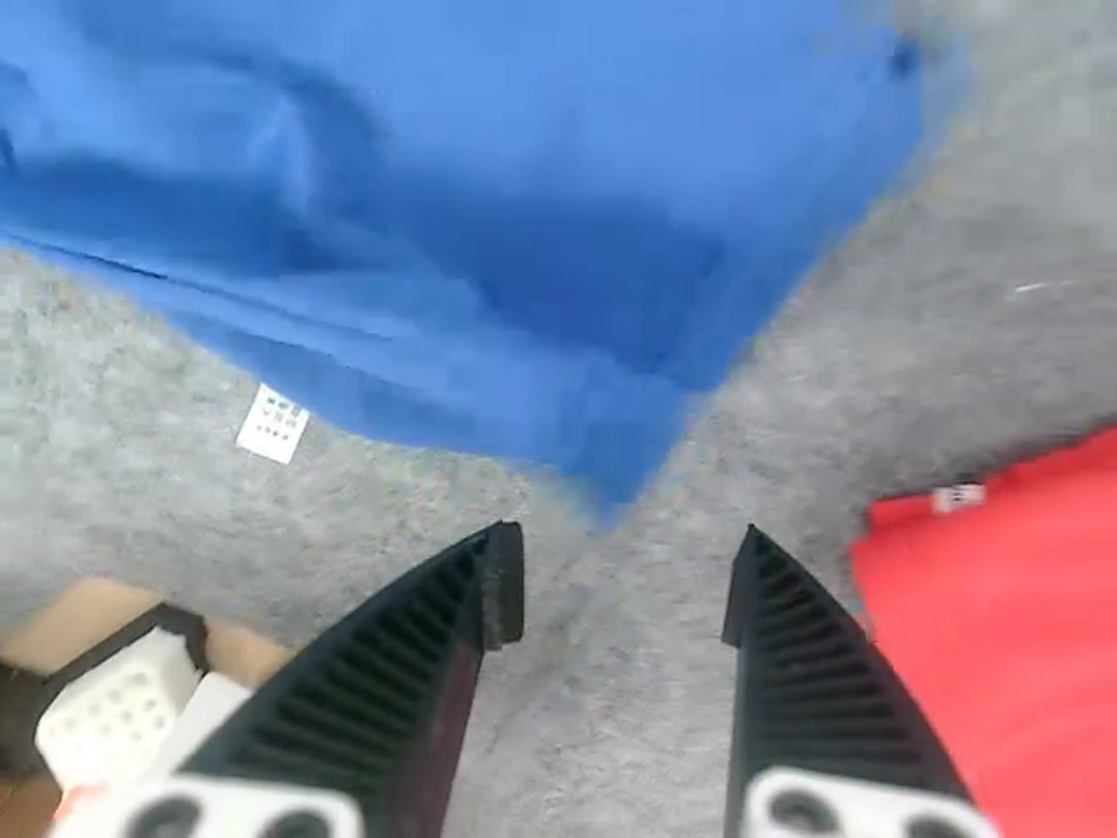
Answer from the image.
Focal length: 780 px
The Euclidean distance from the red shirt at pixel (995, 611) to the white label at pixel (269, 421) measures 19.8 cm.
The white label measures 1.6 cm across.
